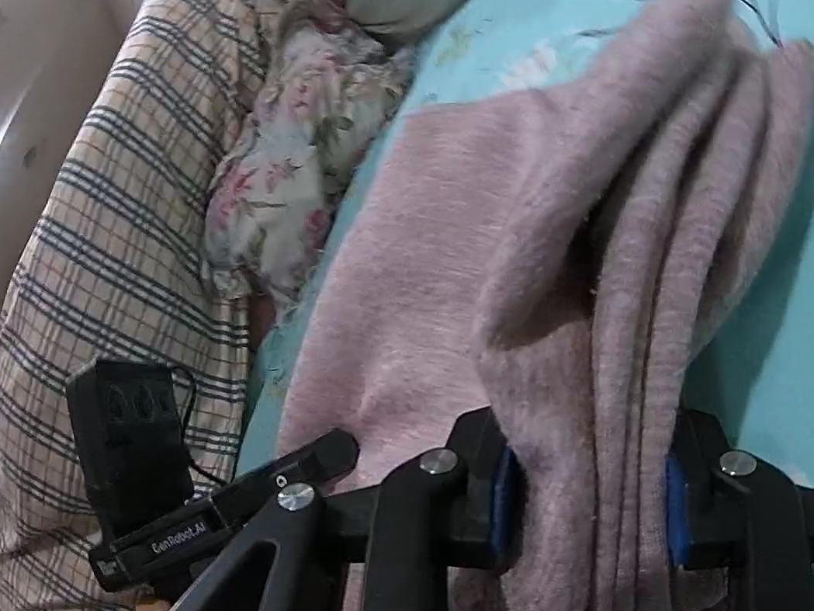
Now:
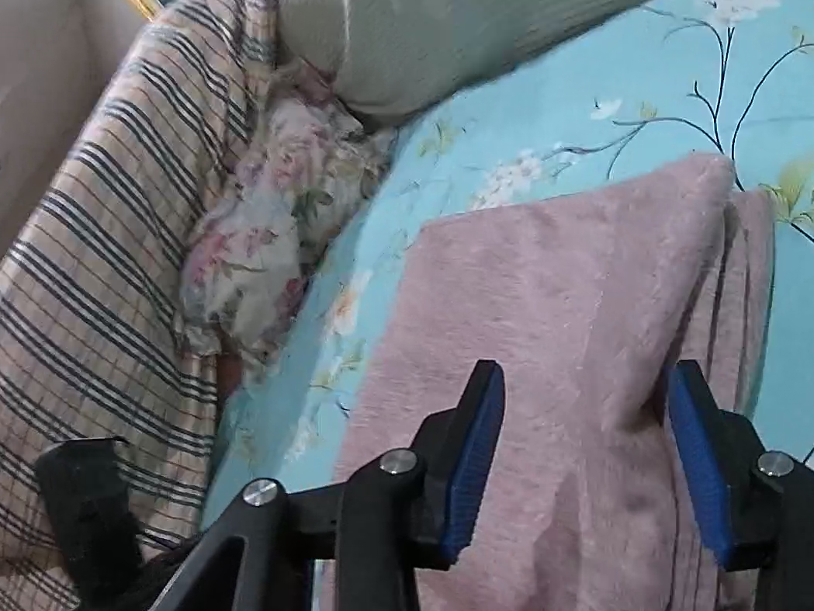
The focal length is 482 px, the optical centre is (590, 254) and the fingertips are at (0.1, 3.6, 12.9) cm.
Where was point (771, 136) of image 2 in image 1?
out of view
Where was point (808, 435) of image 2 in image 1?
out of view
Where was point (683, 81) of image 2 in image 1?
out of view
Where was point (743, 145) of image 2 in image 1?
[787, 8]
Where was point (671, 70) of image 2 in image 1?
out of view
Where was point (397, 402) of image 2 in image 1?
[364, 319]
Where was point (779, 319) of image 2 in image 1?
out of view
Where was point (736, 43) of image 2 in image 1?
out of view
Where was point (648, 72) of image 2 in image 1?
out of view
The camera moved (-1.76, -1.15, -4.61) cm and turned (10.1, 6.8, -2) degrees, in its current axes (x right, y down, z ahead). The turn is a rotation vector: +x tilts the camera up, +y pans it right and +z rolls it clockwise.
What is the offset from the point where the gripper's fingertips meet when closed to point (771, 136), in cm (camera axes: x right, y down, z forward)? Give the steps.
Match in image 1: out of view, so can't triangulate
Depth ≈ 24.4 cm
Right of the camera ≈ 9.9 cm
Down from the camera ≈ -6.5 cm
From the fingertips = (right, down, depth) - fingertips = (9.9, -6.5, 24.4) - (0.1, 3.6, 12.9) = (9.8, -10.1, 11.5) cm
Between the fingers? no
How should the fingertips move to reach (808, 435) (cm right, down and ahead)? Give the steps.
Match in image 1: out of view, so can't triangulate
Depth ≈ 15.6 cm
Right of the camera ≈ 8.1 cm
Down from the camera ≈ 6.7 cm
From the fingertips = (right, down, depth) - fingertips = (8.1, 6.7, 15.6) - (0.1, 3.6, 12.9) = (8.0, 3.1, 2.7) cm
Between the fingers? no
